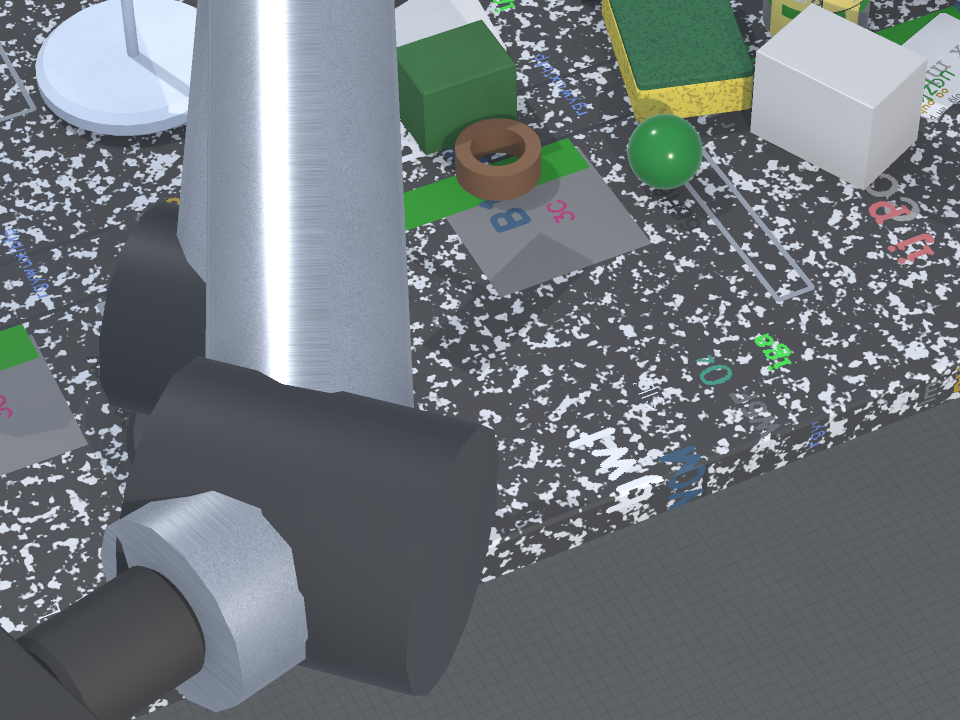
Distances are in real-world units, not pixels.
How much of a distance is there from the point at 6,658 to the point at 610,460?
0.516m

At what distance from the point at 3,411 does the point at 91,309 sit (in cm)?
8.5

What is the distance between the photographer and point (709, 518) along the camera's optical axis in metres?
2.231

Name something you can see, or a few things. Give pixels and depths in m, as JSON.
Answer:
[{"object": "box", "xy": [837, 95], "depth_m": 1.518}, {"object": "block", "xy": [454, 84], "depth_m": 1.549}]

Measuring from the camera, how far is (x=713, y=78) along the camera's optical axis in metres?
1.576

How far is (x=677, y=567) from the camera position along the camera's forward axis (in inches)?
86.46

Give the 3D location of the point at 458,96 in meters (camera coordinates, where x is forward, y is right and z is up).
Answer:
(1.556, -0.012, 0.151)

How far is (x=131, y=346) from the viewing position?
1.300 meters

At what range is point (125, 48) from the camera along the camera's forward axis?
5.320 ft

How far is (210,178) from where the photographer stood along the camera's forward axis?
1.130 m

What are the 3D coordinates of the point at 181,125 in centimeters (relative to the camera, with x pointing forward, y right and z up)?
(160.0, -17.6, 13.9)

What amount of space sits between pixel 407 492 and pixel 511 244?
557 mm

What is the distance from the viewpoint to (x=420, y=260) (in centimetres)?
151.9

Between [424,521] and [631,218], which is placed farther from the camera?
[631,218]

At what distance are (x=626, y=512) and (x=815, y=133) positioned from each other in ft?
0.905

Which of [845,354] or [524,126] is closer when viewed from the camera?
[845,354]

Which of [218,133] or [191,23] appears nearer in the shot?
[218,133]

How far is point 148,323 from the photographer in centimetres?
129.7
